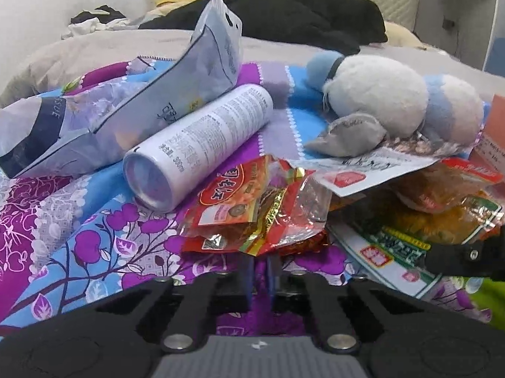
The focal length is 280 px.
Starting from the middle of the photo, should the arm slide left or right to avoid the plush toy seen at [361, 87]?
left

Starting from the centre of the picture, which direction leads toward the plush toy, left or right?
right

